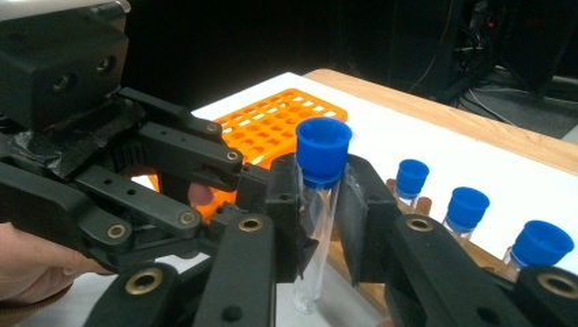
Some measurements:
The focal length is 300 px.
### If the arm drove the camera straight at either of the test tube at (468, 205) or the blue cap at (323, 134) at the same speed, which would leave more time to stop before impact? Return JSON.
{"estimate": "the test tube"}

### First claim: the test tube is not nearer the camera than the blue cap at (323, 134). Second claim: the blue cap at (323, 134) is not nearer the camera than the test tube. Which is accurate, the second claim or the first claim? Return JSON.
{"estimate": "the first claim"}

### A hand reaching in from which edge of the photo is less likely to knock the test tube, left or right? Return JSON.
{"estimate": "left"}

### Measuring in pixels up from the bottom edge of the photo, is the blue cap at (323, 134) at a greater height than the test tube? Return JSON.
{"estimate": "yes"}

### Suppose a robot drags the test tube a little to the left. Relative to the image, is that toward the centre or away from the centre? Return JSON.
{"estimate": "toward the centre"}

